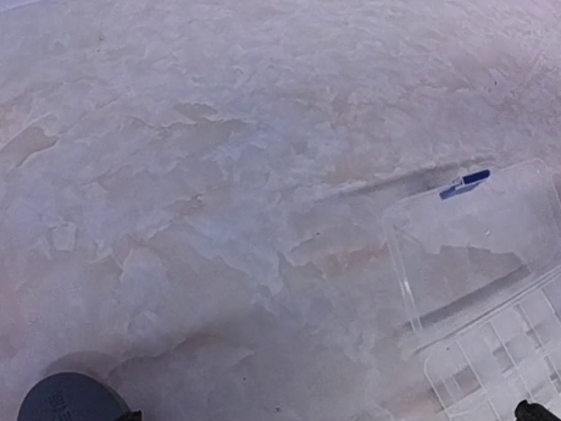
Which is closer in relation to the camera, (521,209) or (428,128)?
(521,209)

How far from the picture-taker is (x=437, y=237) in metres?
0.235

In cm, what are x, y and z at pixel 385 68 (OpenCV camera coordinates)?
(8.0, -11.1, 31.6)

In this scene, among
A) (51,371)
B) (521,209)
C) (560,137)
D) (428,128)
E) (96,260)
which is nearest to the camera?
(51,371)

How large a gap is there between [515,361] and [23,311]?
256 mm

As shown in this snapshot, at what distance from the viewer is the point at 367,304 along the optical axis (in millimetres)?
209

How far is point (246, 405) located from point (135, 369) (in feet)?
0.173

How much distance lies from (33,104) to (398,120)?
0.254 metres

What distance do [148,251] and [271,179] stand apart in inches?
3.15

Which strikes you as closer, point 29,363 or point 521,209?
point 29,363

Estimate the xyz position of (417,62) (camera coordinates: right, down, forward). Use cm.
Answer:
(11.0, -12.2, 32.8)

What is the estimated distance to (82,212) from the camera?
220 mm

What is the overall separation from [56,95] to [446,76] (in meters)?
0.299

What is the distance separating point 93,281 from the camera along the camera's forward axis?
0.200 meters

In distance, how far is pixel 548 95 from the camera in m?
0.336

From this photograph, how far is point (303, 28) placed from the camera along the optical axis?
1.095ft

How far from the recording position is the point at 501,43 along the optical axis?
0.375m

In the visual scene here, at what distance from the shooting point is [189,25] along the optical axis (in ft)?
1.058

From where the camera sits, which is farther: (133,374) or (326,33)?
(326,33)

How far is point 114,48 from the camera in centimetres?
29.9

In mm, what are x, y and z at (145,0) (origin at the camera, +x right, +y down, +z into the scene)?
(-122, -184, 339)

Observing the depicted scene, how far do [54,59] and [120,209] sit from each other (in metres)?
0.159

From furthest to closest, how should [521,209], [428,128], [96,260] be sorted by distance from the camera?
[428,128]
[521,209]
[96,260]
